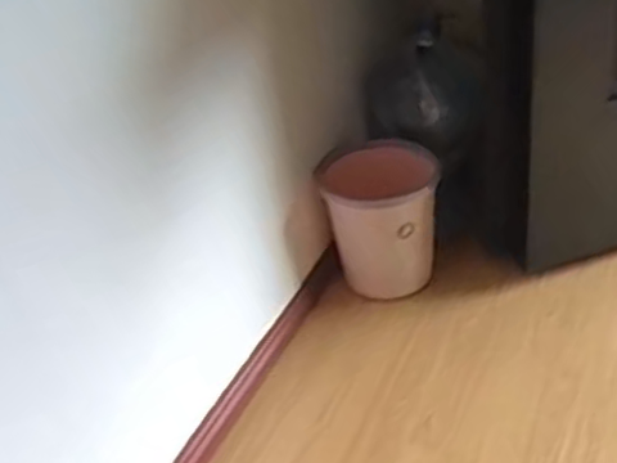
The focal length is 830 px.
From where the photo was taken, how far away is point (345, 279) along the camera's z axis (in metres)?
1.756

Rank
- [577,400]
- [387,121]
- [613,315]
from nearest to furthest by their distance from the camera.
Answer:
[577,400] → [613,315] → [387,121]

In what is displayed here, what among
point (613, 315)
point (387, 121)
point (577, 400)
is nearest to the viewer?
point (577, 400)

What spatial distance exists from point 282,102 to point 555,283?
685 mm

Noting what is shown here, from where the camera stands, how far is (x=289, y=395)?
5.030 ft

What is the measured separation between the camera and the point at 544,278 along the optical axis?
1.713 meters

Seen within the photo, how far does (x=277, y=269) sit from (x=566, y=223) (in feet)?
2.016

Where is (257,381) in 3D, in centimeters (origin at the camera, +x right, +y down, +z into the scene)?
(-9.3, 27.9, 155.9)

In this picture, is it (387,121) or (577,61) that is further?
(387,121)

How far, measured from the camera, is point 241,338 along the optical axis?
5.372ft

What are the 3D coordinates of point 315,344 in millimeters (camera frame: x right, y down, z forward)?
(15, 220, 1623)

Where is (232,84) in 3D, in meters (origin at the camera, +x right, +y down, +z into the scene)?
(-0.122, -0.238, 1.344)

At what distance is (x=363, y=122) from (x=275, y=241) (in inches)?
14.05

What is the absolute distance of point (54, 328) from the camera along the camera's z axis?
3.517 ft

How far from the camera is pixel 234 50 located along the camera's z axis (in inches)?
52.18

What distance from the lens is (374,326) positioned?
1.652 metres

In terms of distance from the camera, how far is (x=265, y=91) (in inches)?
57.82

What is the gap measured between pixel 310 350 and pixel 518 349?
0.398 m

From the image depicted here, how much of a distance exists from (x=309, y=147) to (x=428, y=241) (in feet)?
1.010

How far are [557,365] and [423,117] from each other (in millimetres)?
600

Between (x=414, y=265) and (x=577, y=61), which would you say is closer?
(x=577, y=61)

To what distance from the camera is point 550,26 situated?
4.500 ft

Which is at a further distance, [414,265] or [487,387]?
[414,265]
